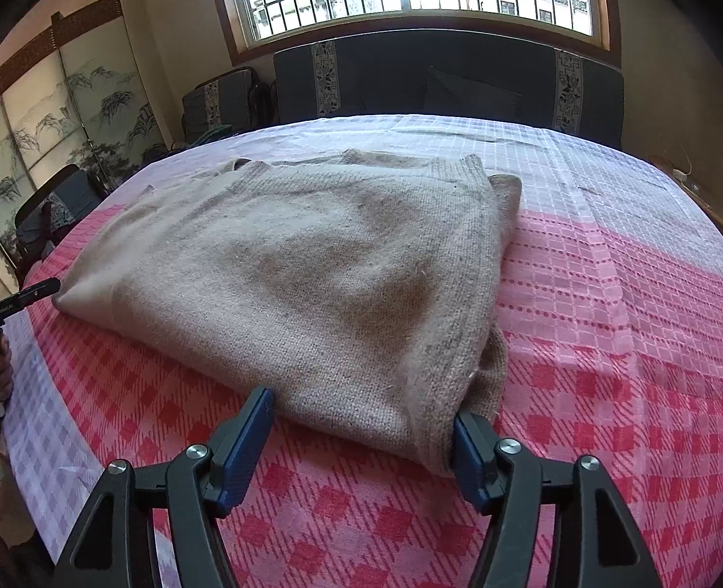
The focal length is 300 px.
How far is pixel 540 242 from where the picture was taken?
0.189 m

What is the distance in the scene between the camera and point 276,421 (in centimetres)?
12.6

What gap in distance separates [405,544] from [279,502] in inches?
2.18

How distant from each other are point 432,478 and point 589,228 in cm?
23.3

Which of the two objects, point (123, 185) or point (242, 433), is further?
point (123, 185)

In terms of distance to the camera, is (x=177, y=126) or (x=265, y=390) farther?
(x=177, y=126)

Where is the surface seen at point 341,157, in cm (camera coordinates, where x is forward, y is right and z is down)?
(30.8, -2.1, -15.3)

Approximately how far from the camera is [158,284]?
0.155 meters

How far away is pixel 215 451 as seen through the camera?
0.072m

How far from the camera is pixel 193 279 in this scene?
15.8 centimetres

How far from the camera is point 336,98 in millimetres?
1131

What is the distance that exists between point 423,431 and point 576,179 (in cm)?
33.1

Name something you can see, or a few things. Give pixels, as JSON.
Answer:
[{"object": "table", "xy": [619, 301]}, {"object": "painted folding screen", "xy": [56, 122]}]

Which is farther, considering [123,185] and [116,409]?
[123,185]

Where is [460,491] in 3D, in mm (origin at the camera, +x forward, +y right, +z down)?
(94, 40, 77)

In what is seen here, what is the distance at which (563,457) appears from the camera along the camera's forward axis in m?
0.093

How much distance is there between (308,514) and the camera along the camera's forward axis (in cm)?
9.4

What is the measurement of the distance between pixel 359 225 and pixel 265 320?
0.261 feet
